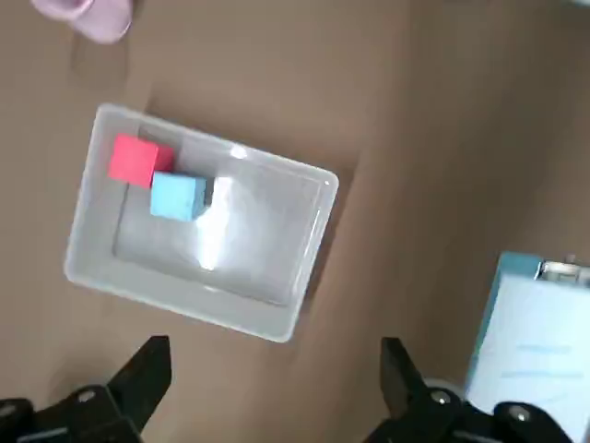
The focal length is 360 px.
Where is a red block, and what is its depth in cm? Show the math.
Pixel: (135, 157)
Edge pixels: (134, 184), (147, 141)
Apparent size = sqrt((147 - 134)^2 + (184 - 141)^2) = 45 px
Real size ≈ 6.2 cm
Distance from the camera = focal length * real size / apparent size = 360 * 6.2 / 45 = 49.6 cm
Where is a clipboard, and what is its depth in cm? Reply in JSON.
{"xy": [531, 355], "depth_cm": 58.7}
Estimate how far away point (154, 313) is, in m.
0.592
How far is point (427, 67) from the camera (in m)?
0.530
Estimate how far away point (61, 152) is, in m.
0.559
